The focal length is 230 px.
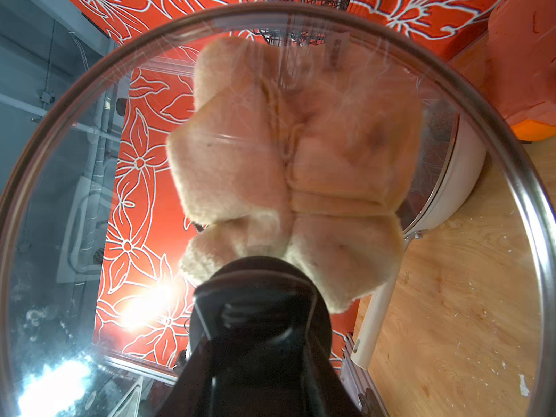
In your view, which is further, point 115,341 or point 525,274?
point 115,341

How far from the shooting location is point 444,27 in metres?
0.478

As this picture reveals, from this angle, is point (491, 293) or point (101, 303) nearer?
point (491, 293)

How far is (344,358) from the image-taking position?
80.8 centimetres

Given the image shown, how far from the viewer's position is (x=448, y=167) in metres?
0.342

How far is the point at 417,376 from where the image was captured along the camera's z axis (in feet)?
1.490

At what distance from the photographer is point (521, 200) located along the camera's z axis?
131mm

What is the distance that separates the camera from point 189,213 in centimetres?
12.2

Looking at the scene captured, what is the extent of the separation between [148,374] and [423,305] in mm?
927

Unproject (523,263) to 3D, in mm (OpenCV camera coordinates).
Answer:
(295, 62, 311)

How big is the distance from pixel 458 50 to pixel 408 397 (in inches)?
25.89

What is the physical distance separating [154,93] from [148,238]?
509 mm

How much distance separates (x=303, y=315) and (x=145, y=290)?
950 mm

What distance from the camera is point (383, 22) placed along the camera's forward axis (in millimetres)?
490

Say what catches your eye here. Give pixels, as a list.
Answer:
- glass [292,162]

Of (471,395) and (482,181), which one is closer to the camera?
(471,395)

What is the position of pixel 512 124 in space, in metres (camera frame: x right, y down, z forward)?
(0.276, -0.093, 0.298)

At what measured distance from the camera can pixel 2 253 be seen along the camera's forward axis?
125 millimetres
